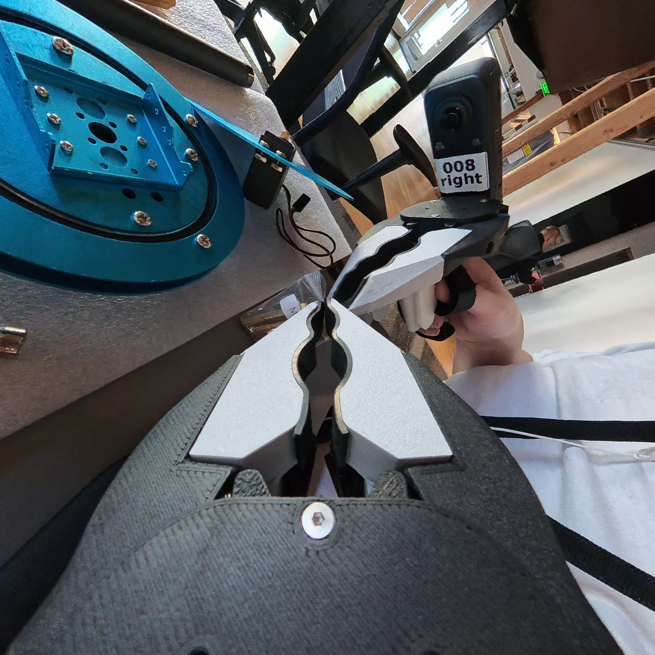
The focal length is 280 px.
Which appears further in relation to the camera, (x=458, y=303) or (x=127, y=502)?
(x=458, y=303)

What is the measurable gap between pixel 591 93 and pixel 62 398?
585.7 cm

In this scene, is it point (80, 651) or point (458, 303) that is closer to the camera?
point (80, 651)

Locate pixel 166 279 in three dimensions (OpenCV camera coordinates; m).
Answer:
(-0.061, -0.018, 0.105)

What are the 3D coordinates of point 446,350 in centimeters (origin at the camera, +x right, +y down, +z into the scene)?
(113.1, 21.9, 263.5)

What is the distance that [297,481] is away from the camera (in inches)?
6.23

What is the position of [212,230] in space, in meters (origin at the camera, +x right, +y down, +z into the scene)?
(-0.053, -0.044, 0.127)

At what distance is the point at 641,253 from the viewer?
450.4 centimetres

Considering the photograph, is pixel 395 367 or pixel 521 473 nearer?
pixel 521 473

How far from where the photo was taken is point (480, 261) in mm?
220

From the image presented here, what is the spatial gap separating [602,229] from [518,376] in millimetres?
6321

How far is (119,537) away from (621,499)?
0.227 meters

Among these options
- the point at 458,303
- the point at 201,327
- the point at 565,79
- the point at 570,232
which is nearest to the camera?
the point at 201,327

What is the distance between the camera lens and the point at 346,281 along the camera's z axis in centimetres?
16.4

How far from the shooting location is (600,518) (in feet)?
0.480

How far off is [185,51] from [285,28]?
5.486 ft

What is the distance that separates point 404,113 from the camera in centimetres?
440.3

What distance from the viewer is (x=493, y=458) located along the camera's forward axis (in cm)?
6.4

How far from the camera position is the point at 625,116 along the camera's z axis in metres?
2.344

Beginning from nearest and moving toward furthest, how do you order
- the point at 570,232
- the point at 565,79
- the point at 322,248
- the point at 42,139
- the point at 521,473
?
the point at 521,473 → the point at 42,139 → the point at 322,248 → the point at 565,79 → the point at 570,232

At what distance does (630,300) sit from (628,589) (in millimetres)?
3512

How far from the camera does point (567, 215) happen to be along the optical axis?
4.623m
